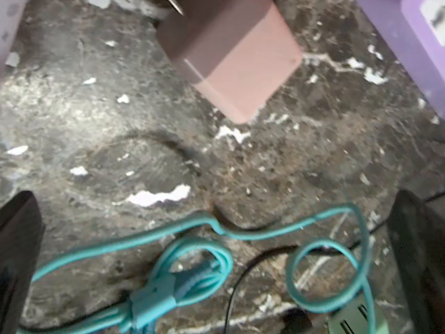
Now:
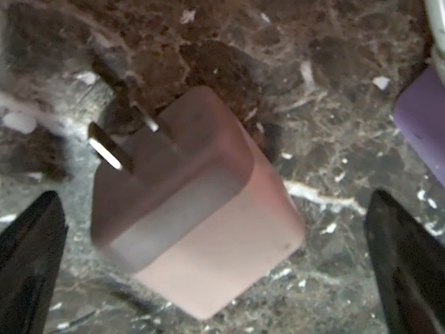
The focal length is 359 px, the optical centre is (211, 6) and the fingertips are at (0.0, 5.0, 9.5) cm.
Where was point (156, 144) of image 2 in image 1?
out of view
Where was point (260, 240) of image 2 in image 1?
[277, 55]
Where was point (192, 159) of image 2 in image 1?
out of view
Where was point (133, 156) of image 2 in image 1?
[189, 7]
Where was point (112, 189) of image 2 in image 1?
[178, 29]
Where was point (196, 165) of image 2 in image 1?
[236, 0]
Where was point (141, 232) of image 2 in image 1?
[204, 49]
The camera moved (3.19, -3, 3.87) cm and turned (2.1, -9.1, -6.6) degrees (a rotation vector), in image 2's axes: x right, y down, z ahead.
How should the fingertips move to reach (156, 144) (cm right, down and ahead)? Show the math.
Match in image 1: out of view, so can't triangulate
Estimated depth ≈ 9.3 cm
Right of the camera ≈ -1.4 cm
Down from the camera ≈ 3.4 cm
From the fingertips = (right, down, depth) − fingertips = (-1.4, 3.4, 9.3) − (0.0, 5.0, 9.5) = (-1.4, -1.6, -0.2) cm
Between the fingers? maybe
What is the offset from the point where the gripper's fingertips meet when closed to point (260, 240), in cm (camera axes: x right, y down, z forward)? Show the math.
Match in image 1: (277, 55)
Lens distortion: small
Corrected for the turn = (277, 55) rotated by (-2.1, 9.1, 6.6) degrees = (331, 82)
Parallax in y = 82 − 240 = -158 px
Pixels from centre = 82 − 6 = 76 px
Depth = (focal length × move down − pixels from centre × move ahead) / parallax = (359 × (-3) − 76 × 3.87) / (-158) = (-1077 − 294.12) / (-158) = -1371.12 / (-158) = 8.7 cm
Right of the camera ≈ 1.2 cm
Down from the camera ≈ 5.3 cm
From the fingertips = (right, down, depth) − fingertips = (1.2, 5.3, 8.7) − (0.0, 5.0, 9.5) = (1.2, 0.3, -0.8) cm
Between the fingers? yes
